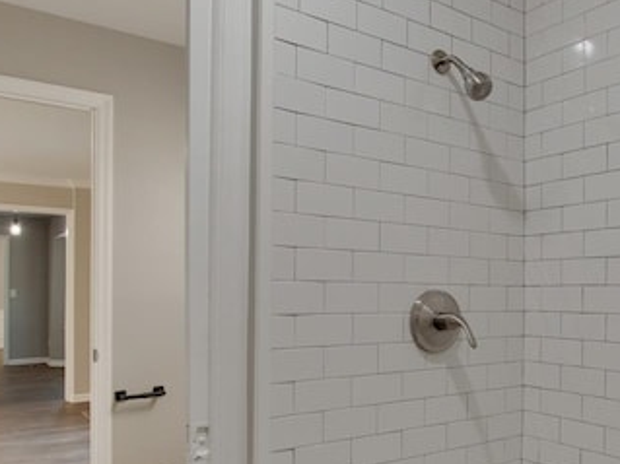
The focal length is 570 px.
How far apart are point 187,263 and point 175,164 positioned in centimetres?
189

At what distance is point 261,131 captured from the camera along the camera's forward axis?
52.3 inches

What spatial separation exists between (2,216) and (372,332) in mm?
9661

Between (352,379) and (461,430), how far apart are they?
0.39 metres

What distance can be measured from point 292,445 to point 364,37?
987 millimetres

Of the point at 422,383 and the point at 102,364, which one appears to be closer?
the point at 422,383

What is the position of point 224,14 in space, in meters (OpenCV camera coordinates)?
(-0.17, -0.47, 1.37)

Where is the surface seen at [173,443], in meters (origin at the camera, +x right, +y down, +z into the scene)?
(-0.68, 1.10, 3.00)

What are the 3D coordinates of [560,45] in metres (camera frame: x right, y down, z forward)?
(0.72, -0.53, 1.61)

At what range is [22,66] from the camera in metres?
2.90

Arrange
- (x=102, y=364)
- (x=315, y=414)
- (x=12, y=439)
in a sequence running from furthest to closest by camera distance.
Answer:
(x=12, y=439)
(x=102, y=364)
(x=315, y=414)

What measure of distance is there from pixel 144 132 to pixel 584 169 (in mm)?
2239

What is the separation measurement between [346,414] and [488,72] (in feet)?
3.41

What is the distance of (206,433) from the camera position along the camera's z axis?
1294mm

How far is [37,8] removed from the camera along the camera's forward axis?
116 inches

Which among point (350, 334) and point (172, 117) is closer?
point (350, 334)

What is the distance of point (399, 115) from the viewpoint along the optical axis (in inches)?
58.5

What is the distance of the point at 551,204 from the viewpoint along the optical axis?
5.21ft

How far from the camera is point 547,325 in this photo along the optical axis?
1.57 m

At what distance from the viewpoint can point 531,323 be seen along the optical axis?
5.30 ft

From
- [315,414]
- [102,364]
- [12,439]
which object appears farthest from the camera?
[12,439]

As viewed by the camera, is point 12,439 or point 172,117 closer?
point 172,117

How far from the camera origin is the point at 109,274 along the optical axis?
9.53 ft
